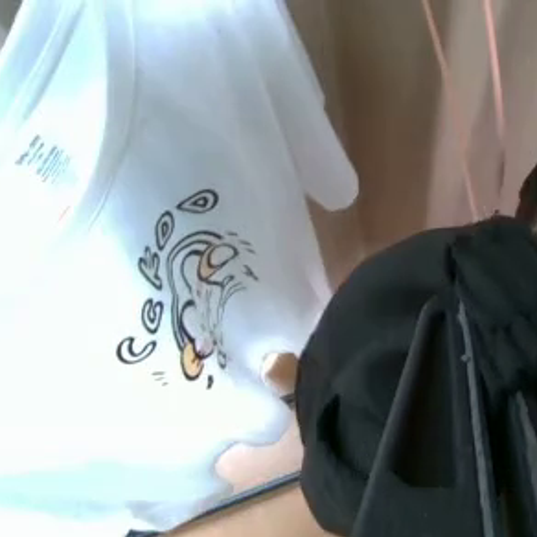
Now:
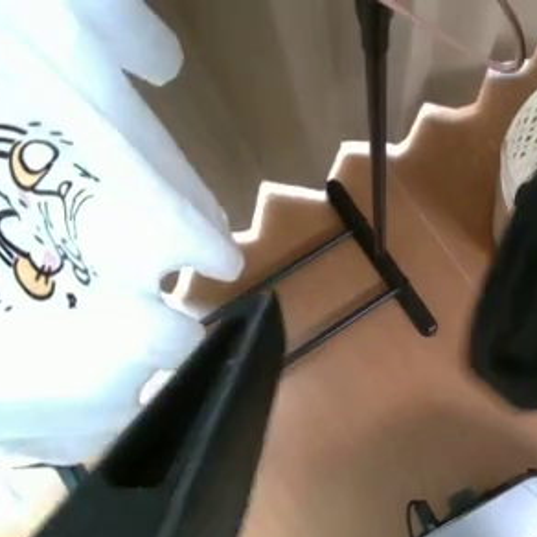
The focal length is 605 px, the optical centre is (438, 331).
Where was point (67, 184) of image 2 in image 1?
[230, 278]
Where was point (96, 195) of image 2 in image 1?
[248, 289]
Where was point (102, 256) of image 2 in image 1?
[233, 341]
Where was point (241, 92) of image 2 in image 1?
[375, 211]
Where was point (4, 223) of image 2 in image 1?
[186, 312]
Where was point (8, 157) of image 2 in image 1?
[201, 255]
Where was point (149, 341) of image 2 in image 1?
[249, 421]
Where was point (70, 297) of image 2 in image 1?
[210, 378]
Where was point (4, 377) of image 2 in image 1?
[138, 440]
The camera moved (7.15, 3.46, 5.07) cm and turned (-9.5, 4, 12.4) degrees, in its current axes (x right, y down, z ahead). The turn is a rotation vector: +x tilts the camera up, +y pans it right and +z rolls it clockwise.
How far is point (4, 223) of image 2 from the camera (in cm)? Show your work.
In image 1: (186, 312)
Lens distortion: too large to triangulate
Depth ≈ 48.0 cm
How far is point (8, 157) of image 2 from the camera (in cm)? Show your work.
In image 1: (201, 255)
Lens distortion: too large to triangulate
Depth ≈ 50.6 cm
